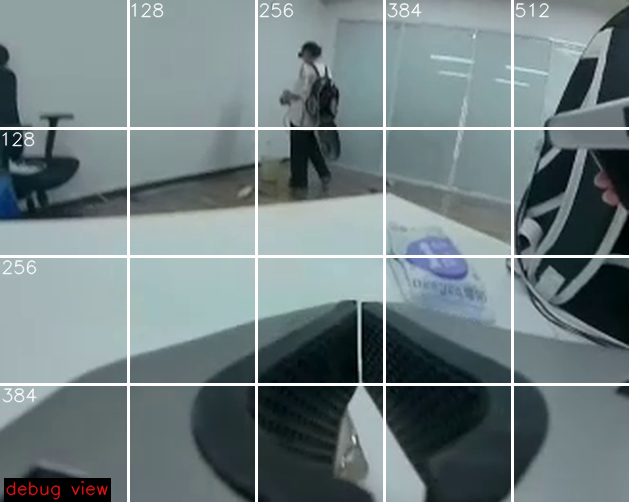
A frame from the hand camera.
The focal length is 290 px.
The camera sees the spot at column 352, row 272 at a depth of 38.6 cm.
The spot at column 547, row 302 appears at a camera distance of 30.0 cm.
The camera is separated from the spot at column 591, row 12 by 190.7 cm.
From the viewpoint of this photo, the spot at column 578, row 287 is 26.3 cm away.
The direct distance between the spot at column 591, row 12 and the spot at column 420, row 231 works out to 480.9 cm.
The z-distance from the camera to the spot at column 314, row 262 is 40.3 cm.
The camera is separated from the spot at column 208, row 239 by 43.1 cm.
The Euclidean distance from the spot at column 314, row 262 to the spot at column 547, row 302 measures 30.5 cm.
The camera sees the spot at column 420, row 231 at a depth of 45.8 cm.
